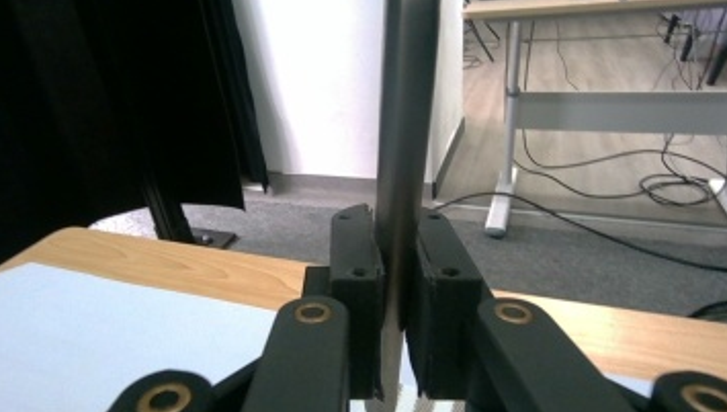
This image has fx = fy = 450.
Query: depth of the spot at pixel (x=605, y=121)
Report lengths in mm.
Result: 1619 mm.
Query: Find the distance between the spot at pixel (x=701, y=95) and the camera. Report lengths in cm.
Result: 148.5 cm.
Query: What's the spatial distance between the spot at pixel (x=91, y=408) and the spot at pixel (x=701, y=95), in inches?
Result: 71.6 in.
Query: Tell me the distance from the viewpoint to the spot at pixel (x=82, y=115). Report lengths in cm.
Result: 132.2 cm.
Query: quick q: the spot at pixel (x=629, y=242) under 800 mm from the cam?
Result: No.
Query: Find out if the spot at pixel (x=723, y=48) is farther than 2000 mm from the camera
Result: Yes.
